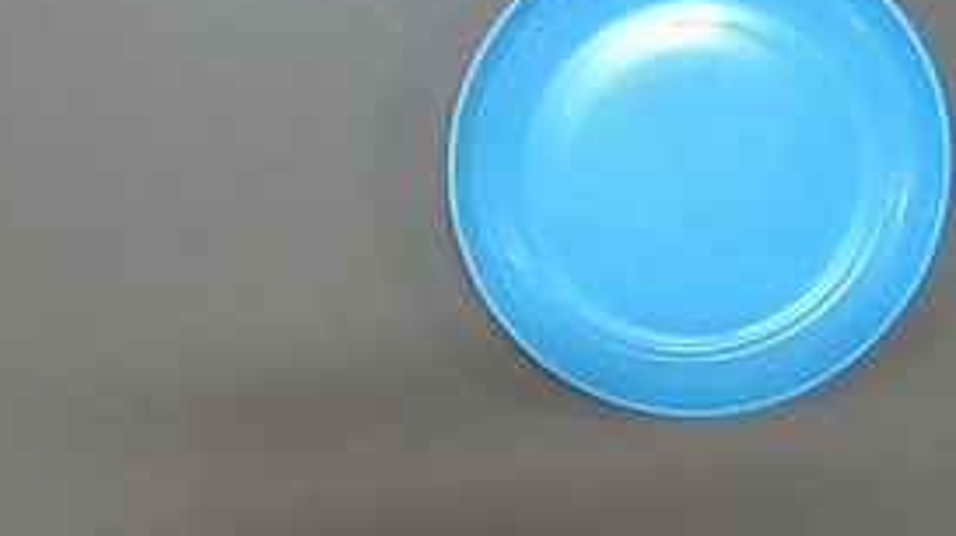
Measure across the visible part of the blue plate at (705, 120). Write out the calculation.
Physical span ≈ 19.6 cm
Edge pixels: (449, 166), (950, 166)
Apparent span = 950 - 449 = 501 px
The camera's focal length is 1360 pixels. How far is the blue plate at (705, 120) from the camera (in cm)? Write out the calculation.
Distance = focal length × physical span / apparent span = 1360 × 19.6 / 501 = 53.2 cm
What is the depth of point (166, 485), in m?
0.579
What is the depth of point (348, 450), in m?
0.575
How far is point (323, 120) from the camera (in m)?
0.557
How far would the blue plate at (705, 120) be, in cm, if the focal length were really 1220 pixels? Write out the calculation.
Distance = focal length × physical span / apparent span = 1220 × 19.6 / 501 = 47.7 cm
